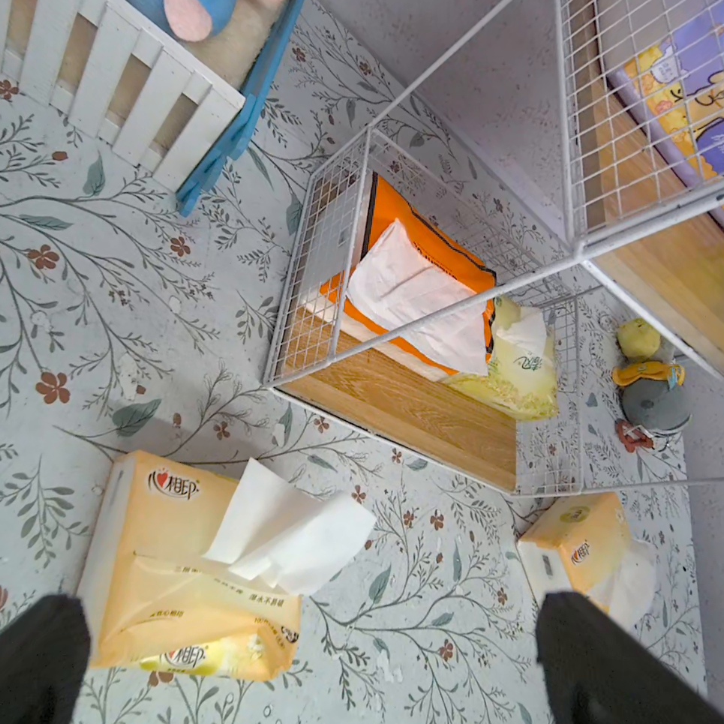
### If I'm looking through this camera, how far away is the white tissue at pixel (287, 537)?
0.26 meters

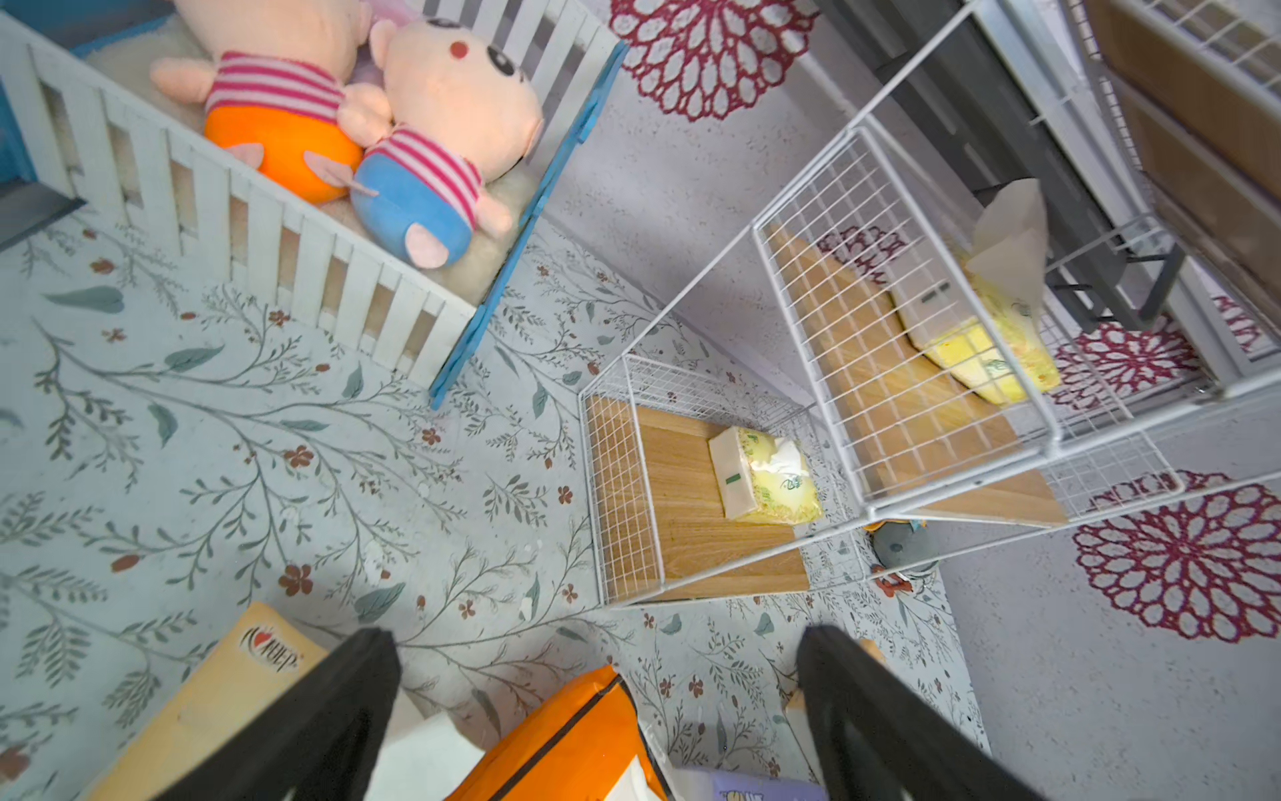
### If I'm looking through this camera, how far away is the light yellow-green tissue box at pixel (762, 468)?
0.49 meters

